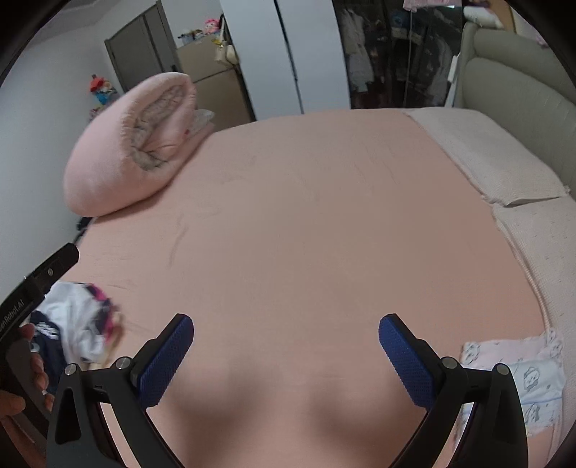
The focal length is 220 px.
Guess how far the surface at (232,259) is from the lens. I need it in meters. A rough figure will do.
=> Approximately 0.36 meters
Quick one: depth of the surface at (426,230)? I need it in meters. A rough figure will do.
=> Approximately 0.30 meters
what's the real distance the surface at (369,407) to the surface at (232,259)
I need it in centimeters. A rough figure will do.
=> Approximately 30 centimeters
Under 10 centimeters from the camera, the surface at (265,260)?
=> No
